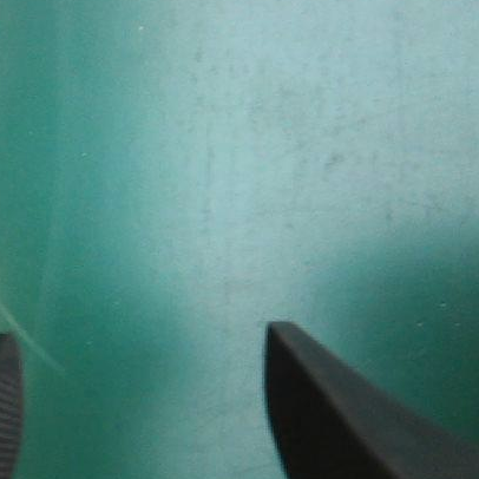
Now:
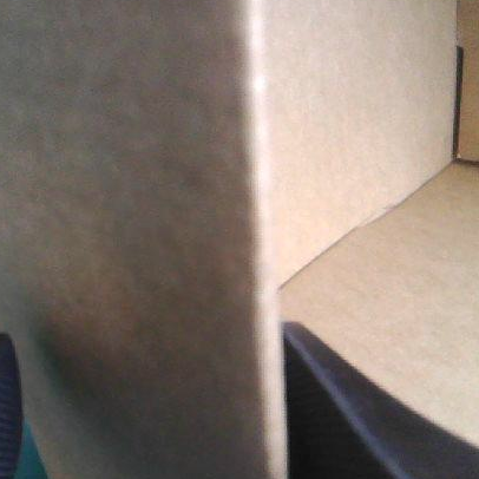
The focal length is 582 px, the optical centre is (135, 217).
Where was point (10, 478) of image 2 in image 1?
on the gripper
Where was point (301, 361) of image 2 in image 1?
on the gripper
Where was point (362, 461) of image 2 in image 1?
on the gripper
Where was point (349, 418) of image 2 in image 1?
on the gripper
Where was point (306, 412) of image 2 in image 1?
on the gripper
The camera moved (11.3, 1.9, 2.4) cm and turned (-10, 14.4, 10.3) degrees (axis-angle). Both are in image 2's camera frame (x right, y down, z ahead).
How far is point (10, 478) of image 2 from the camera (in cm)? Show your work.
In image 1: it moves with the camera, so can't triangulate
Depth ~ 10.9 cm
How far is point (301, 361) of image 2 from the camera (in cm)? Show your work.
In image 1: it moves with the camera, so can't triangulate
Depth ~ 9.8 cm
